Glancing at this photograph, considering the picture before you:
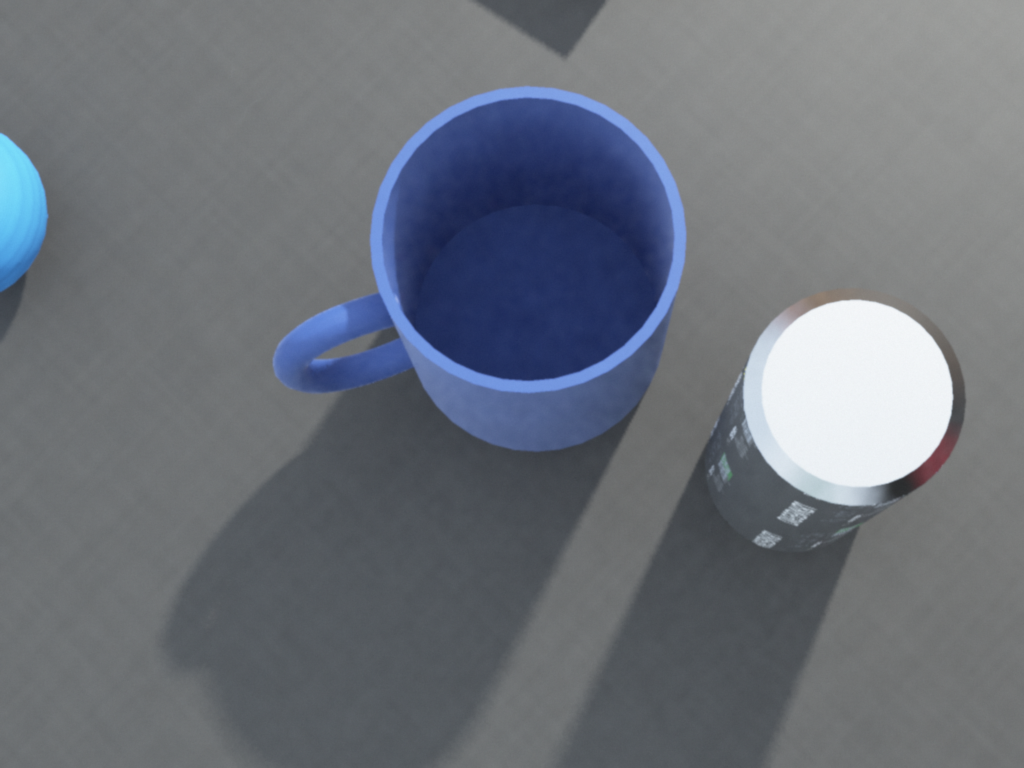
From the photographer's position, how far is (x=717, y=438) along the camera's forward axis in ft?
1.646

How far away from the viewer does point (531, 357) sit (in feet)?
1.832

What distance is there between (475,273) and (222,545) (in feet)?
0.383

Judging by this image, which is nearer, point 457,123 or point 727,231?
point 457,123

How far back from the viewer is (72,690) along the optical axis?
548mm

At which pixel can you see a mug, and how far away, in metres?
(514,271), 0.563 metres

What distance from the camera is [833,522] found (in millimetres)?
458

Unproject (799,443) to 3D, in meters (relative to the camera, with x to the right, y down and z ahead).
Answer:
(0.068, 0.014, 0.420)

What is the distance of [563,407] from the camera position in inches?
18.99

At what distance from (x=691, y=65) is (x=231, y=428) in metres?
0.189

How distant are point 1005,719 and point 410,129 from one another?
0.860 ft

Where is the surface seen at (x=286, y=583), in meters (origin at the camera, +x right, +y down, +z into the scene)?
(-0.070, 0.062, 0.552)

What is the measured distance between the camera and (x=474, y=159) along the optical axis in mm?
508

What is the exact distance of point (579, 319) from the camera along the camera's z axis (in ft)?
1.837

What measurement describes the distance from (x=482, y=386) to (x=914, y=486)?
11.1 cm

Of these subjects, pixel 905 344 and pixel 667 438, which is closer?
pixel 905 344

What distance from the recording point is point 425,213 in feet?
1.699

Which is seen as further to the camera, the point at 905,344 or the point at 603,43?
the point at 603,43
